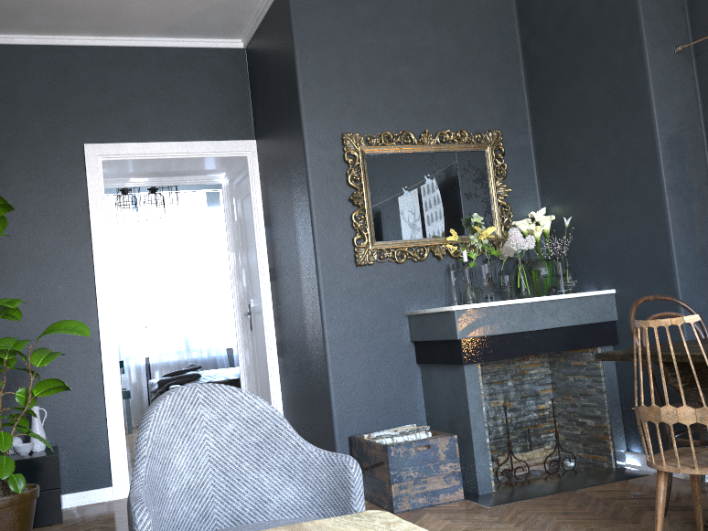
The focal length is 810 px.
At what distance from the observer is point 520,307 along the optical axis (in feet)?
14.0

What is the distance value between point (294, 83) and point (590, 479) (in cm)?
271

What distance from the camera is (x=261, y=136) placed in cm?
549

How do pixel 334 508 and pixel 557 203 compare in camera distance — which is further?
pixel 557 203

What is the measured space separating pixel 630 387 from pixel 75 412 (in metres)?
3.33

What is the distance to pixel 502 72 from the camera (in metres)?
5.08

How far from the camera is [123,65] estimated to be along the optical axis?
5426 millimetres

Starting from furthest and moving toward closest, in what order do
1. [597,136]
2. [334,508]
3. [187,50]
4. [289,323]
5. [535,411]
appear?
[187,50]
[289,323]
[535,411]
[597,136]
[334,508]

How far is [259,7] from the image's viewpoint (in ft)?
16.9

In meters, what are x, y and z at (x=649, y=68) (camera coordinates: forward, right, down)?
(4.08, 1.49, -1.00)

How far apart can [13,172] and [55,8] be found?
3.45 ft

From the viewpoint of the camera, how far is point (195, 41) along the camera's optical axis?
5586 mm

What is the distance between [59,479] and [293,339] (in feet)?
5.15

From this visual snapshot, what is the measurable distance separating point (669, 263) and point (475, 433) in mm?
1295

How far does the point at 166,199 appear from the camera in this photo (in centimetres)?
992

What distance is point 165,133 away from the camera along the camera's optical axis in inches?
215

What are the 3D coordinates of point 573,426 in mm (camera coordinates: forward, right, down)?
(4737, 1280, 940)

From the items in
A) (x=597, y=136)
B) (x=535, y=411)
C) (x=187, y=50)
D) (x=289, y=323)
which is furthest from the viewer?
(x=187, y=50)

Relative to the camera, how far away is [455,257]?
4.80m

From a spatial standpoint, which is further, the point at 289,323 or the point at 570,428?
the point at 289,323

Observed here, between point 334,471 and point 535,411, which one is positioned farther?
point 535,411

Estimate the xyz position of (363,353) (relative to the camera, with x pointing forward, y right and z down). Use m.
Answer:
(4.57, 0.05, 0.49)

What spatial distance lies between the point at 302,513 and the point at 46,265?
3.42m
